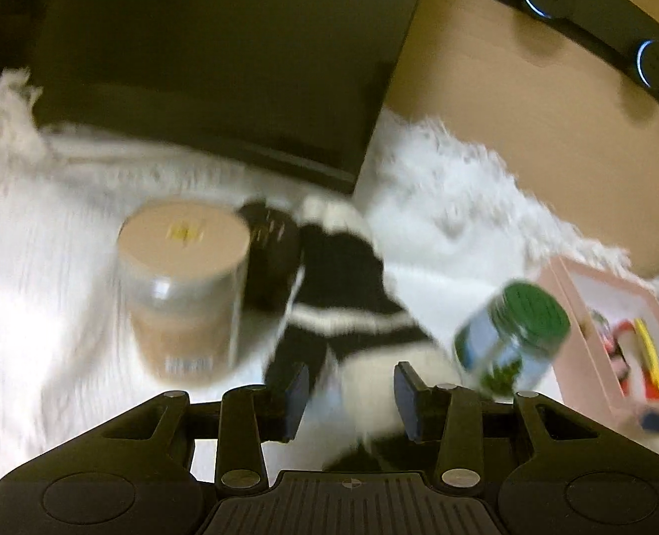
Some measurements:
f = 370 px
- Does the camera see the spot at pixel (56, 390) at a greater distance than the dark flat case at (230, 52)?
- no
- Quick one: depth of the spot at pixel (135, 28)?
- about 249 mm
- Depth of the slipper at (344, 276) from the viewer?
- about 249 mm
- The spot at pixel (432, 12) and the spot at pixel (639, 231): which of them is farther from the lens?
- the spot at pixel (639, 231)
- Find the depth of the spot at pixel (152, 368).
- about 214 mm
